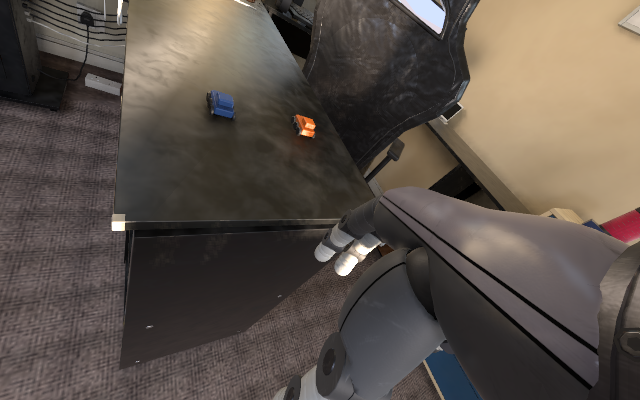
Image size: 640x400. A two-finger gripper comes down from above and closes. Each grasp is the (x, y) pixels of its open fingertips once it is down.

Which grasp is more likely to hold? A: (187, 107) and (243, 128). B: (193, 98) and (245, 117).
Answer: B

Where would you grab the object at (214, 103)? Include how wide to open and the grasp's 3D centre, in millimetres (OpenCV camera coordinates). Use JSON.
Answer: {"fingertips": [[203, 104], [237, 113]], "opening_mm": 52, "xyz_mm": [-158, -145, 391]}

